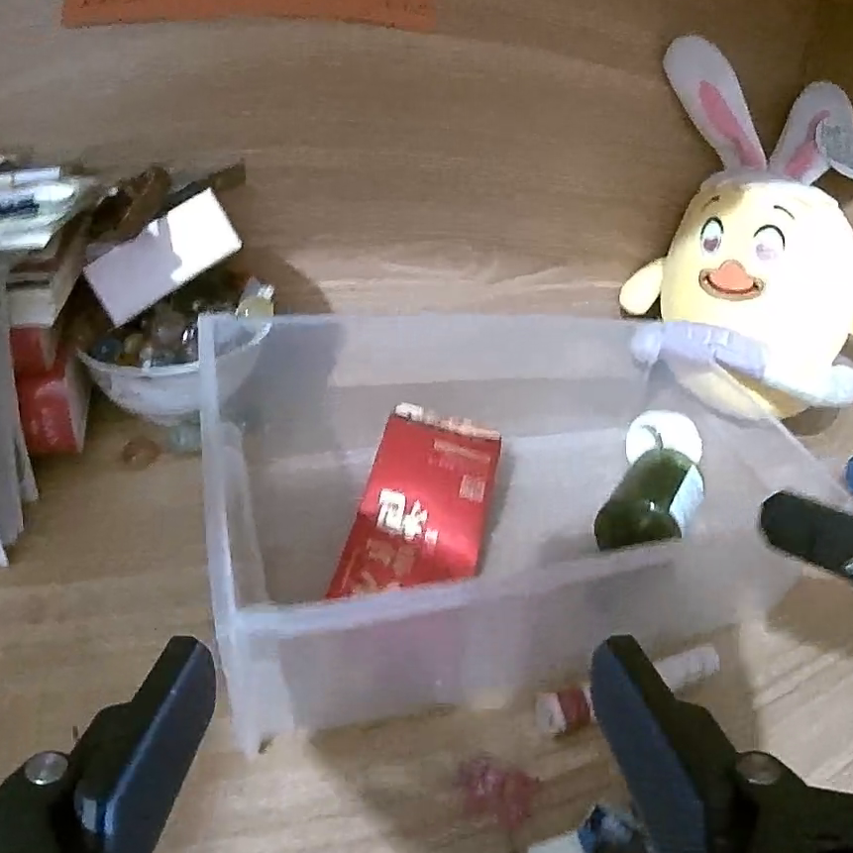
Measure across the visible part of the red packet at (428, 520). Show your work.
Physical size ≈ 5.5 cm
Edges: (362, 497), (483, 540)
Apparent size = √((483 − 362)² + (540 − 497)²) = 128 px
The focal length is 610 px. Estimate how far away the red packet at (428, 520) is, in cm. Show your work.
Distance = focal length × physical size ÷ apparent size = 610 × 5.5 ÷ 128 = 26.2 cm
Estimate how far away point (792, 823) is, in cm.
5.6
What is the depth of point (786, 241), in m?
0.31
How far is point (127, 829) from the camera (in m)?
0.07
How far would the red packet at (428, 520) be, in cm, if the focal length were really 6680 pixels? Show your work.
Distance = focal length × physical size ÷ apparent size = 6680 × 5.5 ÷ 128 = 287.0 cm
